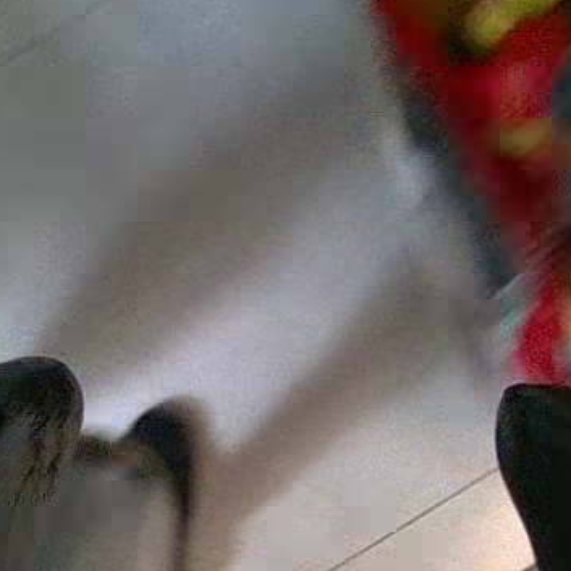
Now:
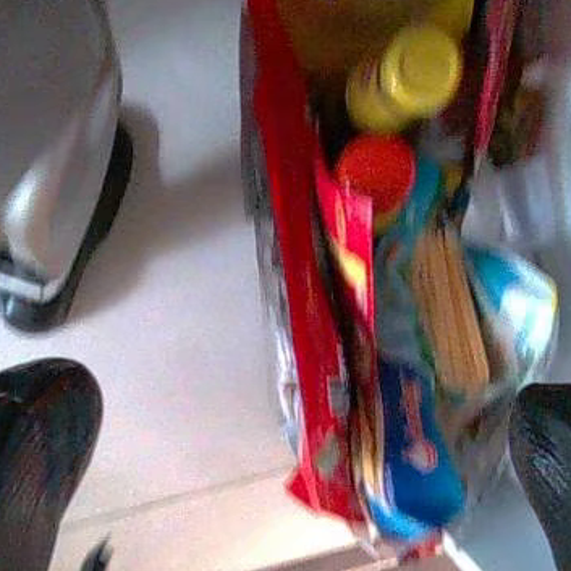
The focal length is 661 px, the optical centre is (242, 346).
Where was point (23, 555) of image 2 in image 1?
on the gripper
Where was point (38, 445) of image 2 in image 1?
on the gripper
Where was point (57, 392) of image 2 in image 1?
on the gripper
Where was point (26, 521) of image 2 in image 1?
on the gripper
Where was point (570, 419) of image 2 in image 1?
on the gripper
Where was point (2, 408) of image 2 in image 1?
on the gripper
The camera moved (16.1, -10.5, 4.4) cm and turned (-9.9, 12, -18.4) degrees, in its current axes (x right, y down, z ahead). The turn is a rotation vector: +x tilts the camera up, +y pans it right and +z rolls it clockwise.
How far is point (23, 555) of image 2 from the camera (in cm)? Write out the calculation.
Same point in image 1: it moves with the camera, so can't triangulate
Estimated depth: about 7.6 cm
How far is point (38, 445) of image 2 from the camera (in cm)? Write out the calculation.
Same point in image 1: it moves with the camera, so can't triangulate
Estimated depth: about 7.7 cm
